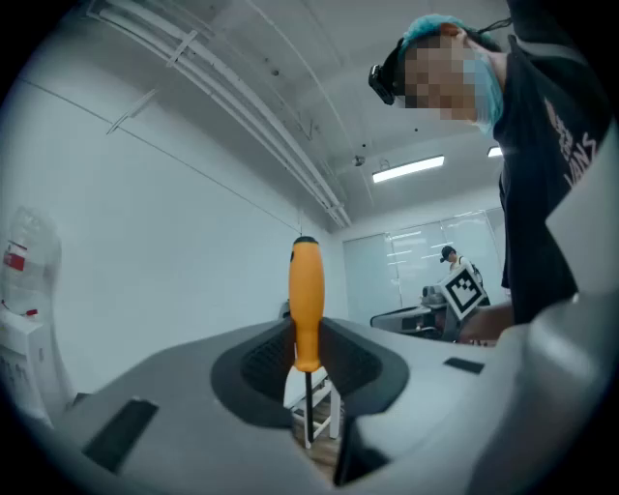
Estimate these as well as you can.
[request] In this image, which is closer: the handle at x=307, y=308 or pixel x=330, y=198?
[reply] the handle at x=307, y=308
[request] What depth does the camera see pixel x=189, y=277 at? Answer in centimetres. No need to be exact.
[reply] 86 centimetres
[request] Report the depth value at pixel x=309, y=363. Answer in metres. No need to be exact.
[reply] 0.10 metres
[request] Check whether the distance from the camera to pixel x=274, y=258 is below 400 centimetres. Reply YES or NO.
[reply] YES
